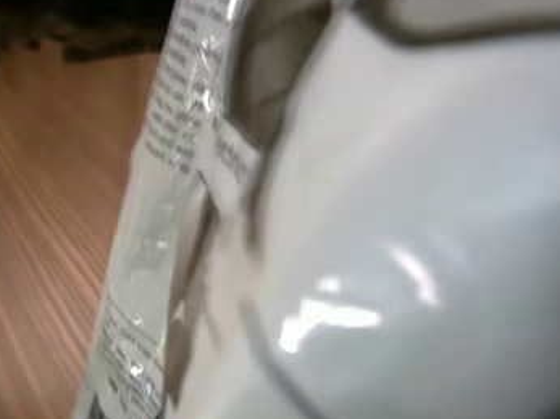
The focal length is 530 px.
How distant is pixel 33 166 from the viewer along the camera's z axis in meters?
0.36

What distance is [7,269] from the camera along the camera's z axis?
0.35 m

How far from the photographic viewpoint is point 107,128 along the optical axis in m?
0.34

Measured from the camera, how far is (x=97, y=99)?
347 mm

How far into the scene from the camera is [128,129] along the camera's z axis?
327mm

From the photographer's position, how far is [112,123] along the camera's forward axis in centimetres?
33.5

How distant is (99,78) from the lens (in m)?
0.35

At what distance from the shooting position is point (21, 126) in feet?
1.24

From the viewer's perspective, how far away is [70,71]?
0.37 m
